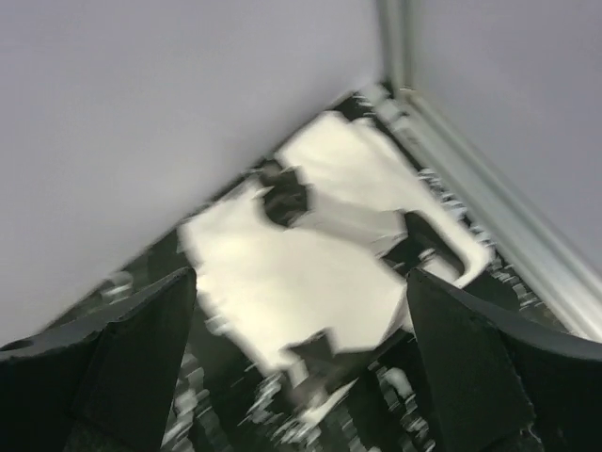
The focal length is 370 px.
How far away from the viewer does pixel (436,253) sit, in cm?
34 cm
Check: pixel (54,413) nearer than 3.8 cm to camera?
No
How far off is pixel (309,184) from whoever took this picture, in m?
0.39 m
